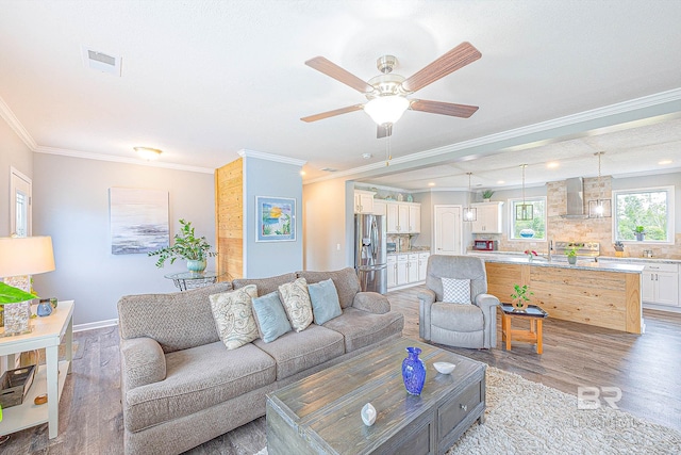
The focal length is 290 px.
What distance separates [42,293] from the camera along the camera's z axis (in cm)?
384

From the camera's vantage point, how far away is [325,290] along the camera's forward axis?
311 cm

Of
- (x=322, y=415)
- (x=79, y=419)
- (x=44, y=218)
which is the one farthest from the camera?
(x=44, y=218)

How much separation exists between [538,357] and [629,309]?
1.89m

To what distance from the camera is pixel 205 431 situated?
6.17ft

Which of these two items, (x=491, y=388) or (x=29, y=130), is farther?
(x=29, y=130)

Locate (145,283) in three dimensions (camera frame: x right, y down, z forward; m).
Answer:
(-3.18, 0.92, 4.69)

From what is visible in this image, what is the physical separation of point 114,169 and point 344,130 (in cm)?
369

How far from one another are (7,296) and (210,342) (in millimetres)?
1642

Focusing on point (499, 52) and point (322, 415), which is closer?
point (322, 415)

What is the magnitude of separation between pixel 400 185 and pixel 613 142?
4.14 meters

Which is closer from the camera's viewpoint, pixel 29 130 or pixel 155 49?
pixel 155 49

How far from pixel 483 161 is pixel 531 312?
2.58 meters

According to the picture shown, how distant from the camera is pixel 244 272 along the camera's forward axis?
4.25 m

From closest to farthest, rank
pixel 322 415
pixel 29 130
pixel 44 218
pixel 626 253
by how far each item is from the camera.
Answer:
1. pixel 322 415
2. pixel 29 130
3. pixel 44 218
4. pixel 626 253

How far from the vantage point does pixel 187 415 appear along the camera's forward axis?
5.99 ft

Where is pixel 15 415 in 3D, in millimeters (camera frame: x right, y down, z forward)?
(-2265, 1305, 2006)

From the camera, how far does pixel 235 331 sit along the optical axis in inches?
95.2

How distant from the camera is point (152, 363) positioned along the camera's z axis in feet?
6.08

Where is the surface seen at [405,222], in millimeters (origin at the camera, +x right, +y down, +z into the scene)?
(1726, -140, 7590)

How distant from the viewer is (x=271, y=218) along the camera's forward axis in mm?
4484

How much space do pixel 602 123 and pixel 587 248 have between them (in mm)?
4434

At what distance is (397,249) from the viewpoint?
746 cm
